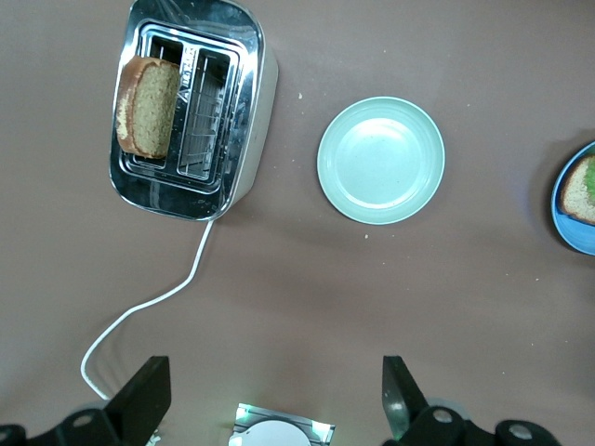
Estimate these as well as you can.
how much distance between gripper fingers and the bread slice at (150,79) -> 32.7 centimetres
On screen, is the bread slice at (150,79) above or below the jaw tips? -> above
